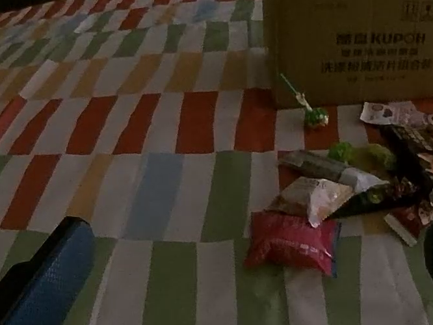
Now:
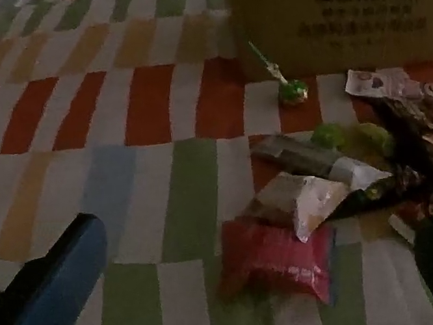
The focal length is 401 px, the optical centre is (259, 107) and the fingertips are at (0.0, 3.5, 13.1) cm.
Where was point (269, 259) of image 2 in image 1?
[286, 238]
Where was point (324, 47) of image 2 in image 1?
[343, 81]
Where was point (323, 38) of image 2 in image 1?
[342, 74]
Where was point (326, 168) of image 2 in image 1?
[337, 174]
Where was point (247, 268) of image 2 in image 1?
[268, 244]
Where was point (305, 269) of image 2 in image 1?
[314, 247]
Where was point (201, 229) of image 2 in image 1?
[234, 217]
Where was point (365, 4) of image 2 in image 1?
[378, 46]
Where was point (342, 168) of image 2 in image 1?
[349, 175]
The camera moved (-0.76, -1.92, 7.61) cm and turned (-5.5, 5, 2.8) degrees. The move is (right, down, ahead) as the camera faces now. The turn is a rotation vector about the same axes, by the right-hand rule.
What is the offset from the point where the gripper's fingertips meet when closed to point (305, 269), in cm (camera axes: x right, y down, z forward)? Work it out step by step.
Same point in image 1: (314, 247)
Lens distortion: noticeable, but triangulation still works here
With the camera's turn undone = (314, 247) rotated by (5.5, -5, -2.8) degrees = (283, 202)
Parallax in y = 202 - 269 = -67 px
Pixels from centre = 202 - 107 = 95 px
Depth = (focal length · move down - pixels from centre · move ahead) / parallax = (401 · (-1.92) - 95 · 7.61) / (-67) = (-769.92 - 722.95) / (-67) = -1492.87 / (-67) = 22.3 cm
Right of the camera ≈ 2.7 cm
Down from the camera ≈ 9.6 cm
From the fingertips = (right, down, depth) - fingertips = (2.7, 9.6, 22.3) - (0.0, 3.5, 13.1) = (2.7, 6.1, 9.2) cm
Would the fingertips close on that exact spot? no
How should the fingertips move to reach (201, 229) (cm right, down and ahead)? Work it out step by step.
Same point in image 1: (234, 217)
Lens distortion: small
With the camera's turn undone = (234, 217) rotated by (5.5, -5, -2.8) degrees = (204, 179)
Parallax in y = 179 - 229 = -50 px
Pixels from centre = 179 - 107 = 72 px
Depth = (focal length · move down - pixels from centre · move ahead) / parallax = (401 · (-1.92) - 72 · 7.61) / (-50) = (-769.92 - 547.92) / (-50) = -1317.84 / (-50) = 26.4 cm
Right of the camera ≈ -3.9 cm
Down from the camera ≈ 8.3 cm
From the fingertips = (right, down, depth) - fingertips = (-3.9, 8.3, 26.4) - (0.0, 3.5, 13.1) = (-3.9, 4.8, 13.3) cm
Would the fingertips close on that exact spot? no
